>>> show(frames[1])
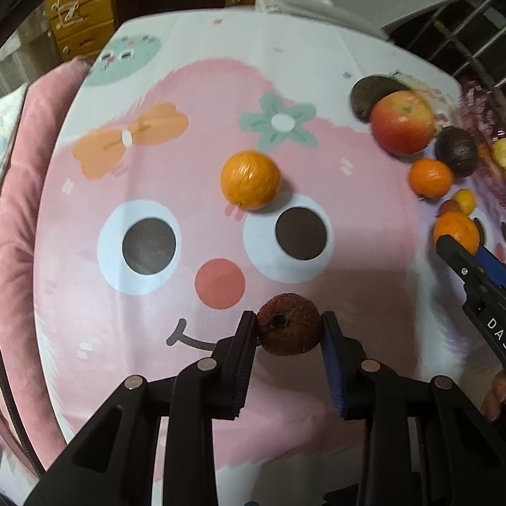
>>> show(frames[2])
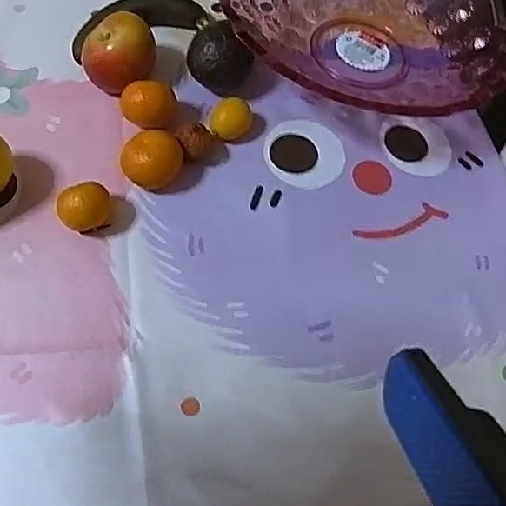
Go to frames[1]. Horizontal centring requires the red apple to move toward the left.
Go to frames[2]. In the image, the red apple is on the left.
